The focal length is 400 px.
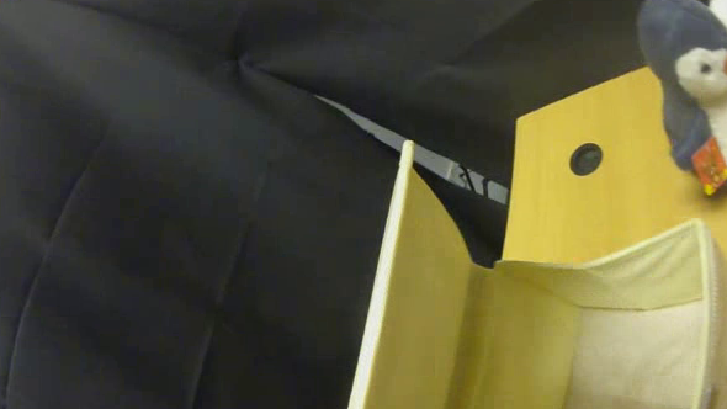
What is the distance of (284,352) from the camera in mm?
697

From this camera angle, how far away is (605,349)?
1.096 feet

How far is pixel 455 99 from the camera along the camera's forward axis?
78.4cm

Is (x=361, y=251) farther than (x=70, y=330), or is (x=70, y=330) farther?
(x=361, y=251)

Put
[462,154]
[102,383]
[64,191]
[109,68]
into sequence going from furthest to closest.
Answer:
[462,154]
[109,68]
[64,191]
[102,383]

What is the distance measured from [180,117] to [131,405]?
24.87 inches

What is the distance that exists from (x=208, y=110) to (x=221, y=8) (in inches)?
10.03

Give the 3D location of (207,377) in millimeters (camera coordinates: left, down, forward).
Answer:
(278, 344, 616)

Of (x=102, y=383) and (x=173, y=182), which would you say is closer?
(x=102, y=383)

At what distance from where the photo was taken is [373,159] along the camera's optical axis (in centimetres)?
89.3

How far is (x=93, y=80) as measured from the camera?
0.67 meters

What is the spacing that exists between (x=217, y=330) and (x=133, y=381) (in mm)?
191

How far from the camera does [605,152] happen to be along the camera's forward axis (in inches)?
19.56

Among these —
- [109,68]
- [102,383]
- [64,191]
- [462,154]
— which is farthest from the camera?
[462,154]

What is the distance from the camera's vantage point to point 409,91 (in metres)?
0.81

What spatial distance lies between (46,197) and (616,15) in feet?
3.31

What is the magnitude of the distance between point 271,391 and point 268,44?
0.80 metres

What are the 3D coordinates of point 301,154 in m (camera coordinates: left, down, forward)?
(0.127, -0.121, 0.826)

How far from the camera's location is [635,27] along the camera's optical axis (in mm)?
461

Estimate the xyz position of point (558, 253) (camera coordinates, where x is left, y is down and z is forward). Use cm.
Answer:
(-26.5, 6.7, 50.1)

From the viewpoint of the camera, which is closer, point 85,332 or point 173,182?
point 85,332

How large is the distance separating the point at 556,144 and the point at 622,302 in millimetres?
352

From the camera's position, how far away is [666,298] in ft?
0.96
